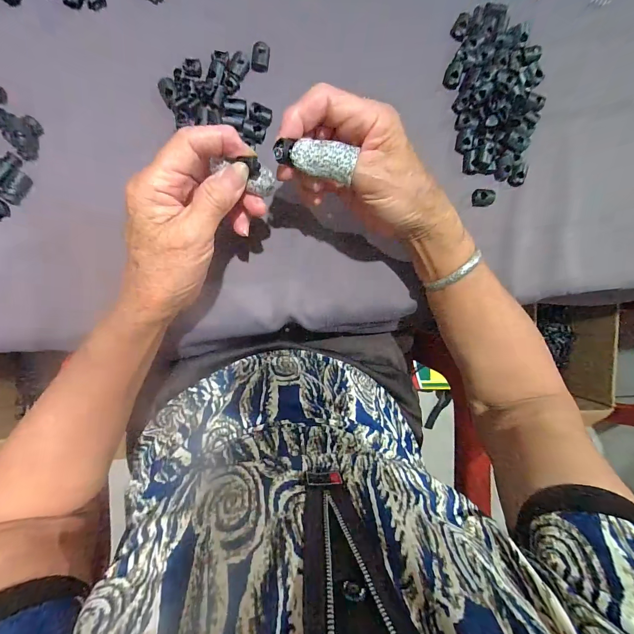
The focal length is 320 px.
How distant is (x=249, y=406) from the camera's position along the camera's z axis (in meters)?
0.300

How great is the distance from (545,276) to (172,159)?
0.368 meters

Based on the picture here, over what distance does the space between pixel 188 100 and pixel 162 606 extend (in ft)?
1.174

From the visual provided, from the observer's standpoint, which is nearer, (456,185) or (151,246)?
(151,246)

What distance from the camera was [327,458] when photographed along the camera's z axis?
249mm

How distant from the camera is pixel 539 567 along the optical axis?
0.192 metres

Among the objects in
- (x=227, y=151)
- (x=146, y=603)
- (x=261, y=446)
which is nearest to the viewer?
(x=146, y=603)

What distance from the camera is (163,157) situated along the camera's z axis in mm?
192

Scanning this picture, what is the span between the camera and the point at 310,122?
0.211 metres

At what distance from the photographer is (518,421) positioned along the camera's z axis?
29.4 centimetres

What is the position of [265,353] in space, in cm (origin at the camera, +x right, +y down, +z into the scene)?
(-5.9, 4.1, 37.2)

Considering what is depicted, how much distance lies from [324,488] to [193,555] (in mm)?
89

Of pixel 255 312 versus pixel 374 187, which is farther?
pixel 255 312

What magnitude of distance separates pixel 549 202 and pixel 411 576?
14.69 inches

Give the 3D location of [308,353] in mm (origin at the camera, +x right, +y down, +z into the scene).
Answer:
(-9, 43, 375)

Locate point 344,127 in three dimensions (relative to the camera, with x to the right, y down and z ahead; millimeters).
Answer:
(18, -128, 220)

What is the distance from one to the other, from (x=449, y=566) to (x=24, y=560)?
10.41 inches

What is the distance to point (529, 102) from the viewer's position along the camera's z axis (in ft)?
1.073

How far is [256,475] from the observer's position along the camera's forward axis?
0.756 ft

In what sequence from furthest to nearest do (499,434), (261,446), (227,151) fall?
(499,434) > (261,446) > (227,151)

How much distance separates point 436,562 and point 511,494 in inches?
6.24

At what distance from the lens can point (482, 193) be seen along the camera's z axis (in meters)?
0.322

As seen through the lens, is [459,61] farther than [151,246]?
Yes
